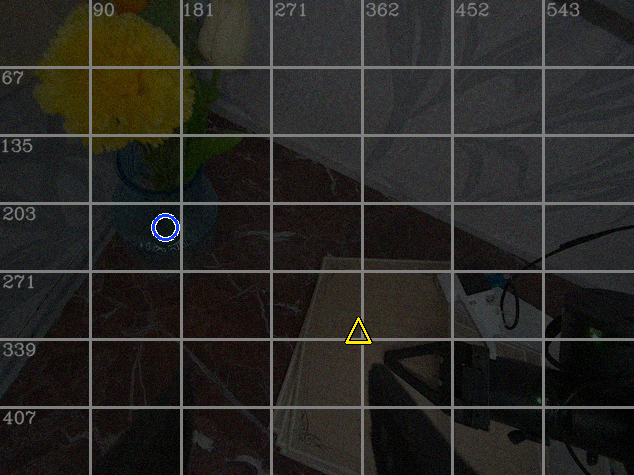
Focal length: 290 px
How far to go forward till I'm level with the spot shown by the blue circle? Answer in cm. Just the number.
21.1
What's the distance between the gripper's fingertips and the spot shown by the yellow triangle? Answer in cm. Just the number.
32.8
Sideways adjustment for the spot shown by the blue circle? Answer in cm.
12.5 left
